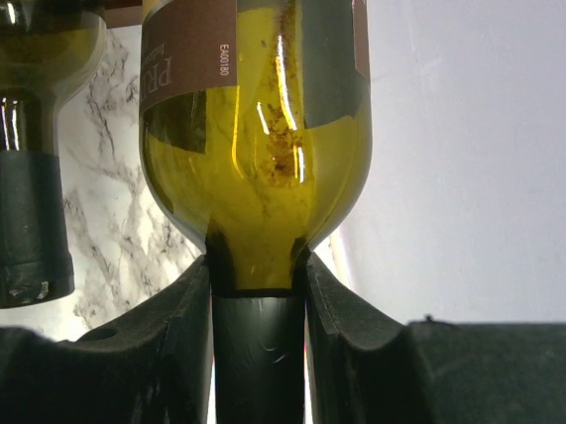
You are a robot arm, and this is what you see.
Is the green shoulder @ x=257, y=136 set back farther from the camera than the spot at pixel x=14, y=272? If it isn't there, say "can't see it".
no
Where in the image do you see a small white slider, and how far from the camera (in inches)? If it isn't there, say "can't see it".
can't see it
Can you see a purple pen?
no
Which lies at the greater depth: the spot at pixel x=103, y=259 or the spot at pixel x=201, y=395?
the spot at pixel x=103, y=259
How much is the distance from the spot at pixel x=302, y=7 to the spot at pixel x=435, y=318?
about 12.8 inches
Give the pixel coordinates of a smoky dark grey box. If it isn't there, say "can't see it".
can't see it
